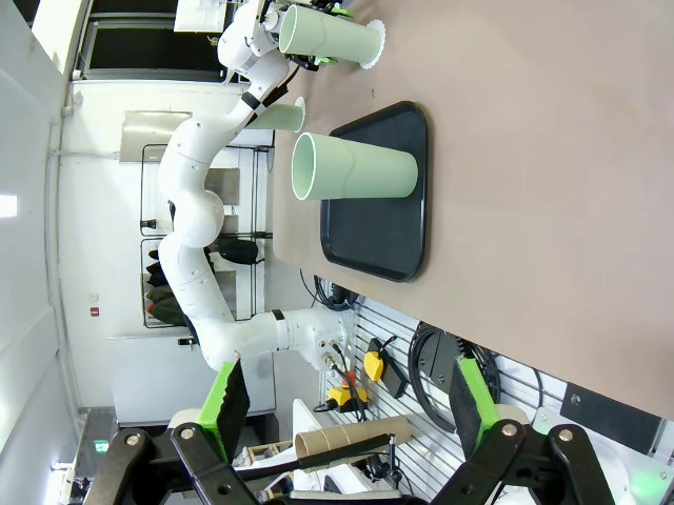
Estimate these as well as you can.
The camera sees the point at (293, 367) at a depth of 3.92 m.
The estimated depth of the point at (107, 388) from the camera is 3.90 m.
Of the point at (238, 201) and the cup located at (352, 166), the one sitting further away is the point at (238, 201).
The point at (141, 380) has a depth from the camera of 3.87 m.
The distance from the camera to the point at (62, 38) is 2.89 m.
